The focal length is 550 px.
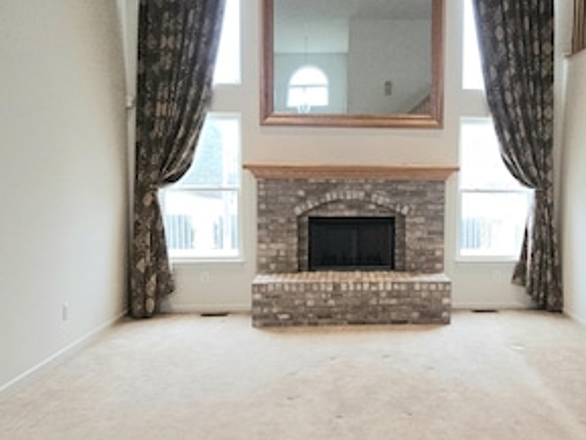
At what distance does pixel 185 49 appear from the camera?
17.1 ft

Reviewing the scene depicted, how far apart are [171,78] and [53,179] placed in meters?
1.62

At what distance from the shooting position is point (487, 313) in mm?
5072

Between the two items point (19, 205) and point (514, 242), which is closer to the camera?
point (19, 205)

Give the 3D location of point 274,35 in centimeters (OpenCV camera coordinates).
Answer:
(-13, -172, 525)

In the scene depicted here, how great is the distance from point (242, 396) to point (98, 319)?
1.90m

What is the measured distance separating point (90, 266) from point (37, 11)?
1882 mm

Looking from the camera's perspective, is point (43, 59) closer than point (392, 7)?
Yes

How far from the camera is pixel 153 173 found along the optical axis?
17.4 ft

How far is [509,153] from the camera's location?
4.97 m

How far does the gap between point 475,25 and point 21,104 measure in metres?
3.74

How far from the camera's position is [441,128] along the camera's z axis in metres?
5.16

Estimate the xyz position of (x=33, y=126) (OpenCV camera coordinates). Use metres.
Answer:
(-1.56, -0.58, 3.81)

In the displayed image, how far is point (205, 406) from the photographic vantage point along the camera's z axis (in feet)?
10.8

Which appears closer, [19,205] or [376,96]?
[19,205]

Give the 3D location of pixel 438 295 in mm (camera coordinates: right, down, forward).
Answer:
(1313, 668, 4788)

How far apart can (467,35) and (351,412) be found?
3739 millimetres

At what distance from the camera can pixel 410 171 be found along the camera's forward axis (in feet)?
16.8

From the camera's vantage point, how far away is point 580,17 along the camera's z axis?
457 centimetres

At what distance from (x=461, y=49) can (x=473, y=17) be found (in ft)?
1.04

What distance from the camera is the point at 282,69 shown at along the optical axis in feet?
17.3
